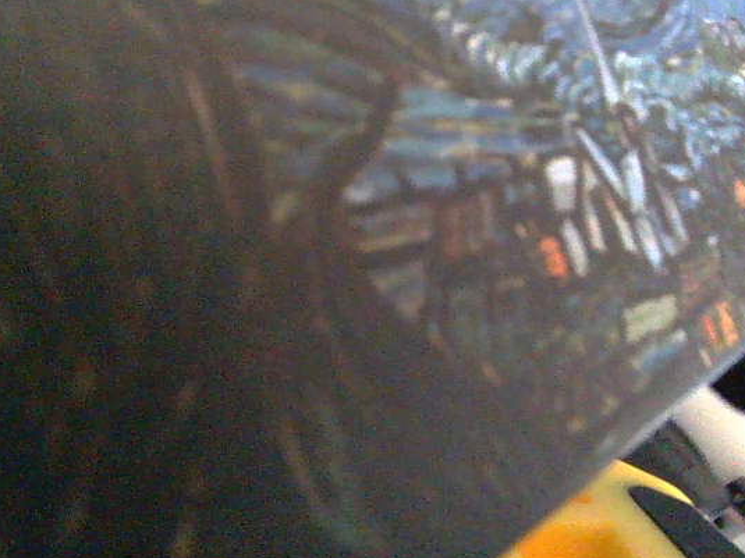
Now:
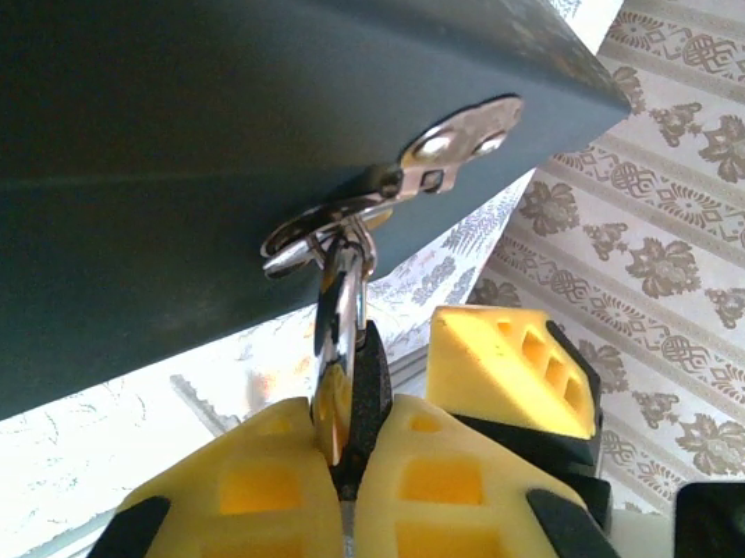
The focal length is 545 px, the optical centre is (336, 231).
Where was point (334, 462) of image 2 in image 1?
on the gripper
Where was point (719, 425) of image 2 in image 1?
out of view
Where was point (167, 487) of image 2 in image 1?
on the gripper
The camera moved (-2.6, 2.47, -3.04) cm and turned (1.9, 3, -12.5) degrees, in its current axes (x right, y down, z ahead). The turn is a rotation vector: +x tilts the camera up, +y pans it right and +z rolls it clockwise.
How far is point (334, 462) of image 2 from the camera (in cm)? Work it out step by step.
Match in image 1: it moves with the camera, so can't triangulate
Depth: about 7.0 cm
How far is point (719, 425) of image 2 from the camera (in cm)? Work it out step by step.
Match in image 1: out of view, so can't triangulate
Depth: about 55.4 cm
